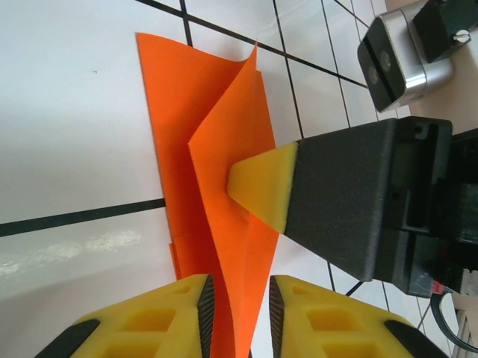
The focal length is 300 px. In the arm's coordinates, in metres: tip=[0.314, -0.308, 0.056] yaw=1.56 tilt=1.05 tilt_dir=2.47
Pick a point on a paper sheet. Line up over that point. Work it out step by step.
Paper sheet: at (210, 134)
Where the gripper would land: (160, 283)
Offset right in the image ≈ 0.011 m
Offset up in the image ≈ 0.067 m
Image right, in the arm's axes = (cos(yaw), sin(yaw)) = (cos(1.56), sin(1.56)) = (0.011, 1.000)
Image up, in the arm's axes = (-sin(yaw), cos(yaw)) = (-1.000, 0.011)
Move = offset right * image right + offset up * image up = 0.011 * (0.011, 1.000) + 0.067 * (-1.000, 0.011) = (-0.067, 0.012) m
Target = tip + move = (0.314, -0.308) + (-0.067, 0.012) = (0.247, -0.296) m
Distance to move = sqrt((-0.067)^2 + 0.012^2) = 0.068 m
Lined up before the move (within 0.02 m)? 0.068 >= 0.02, so no
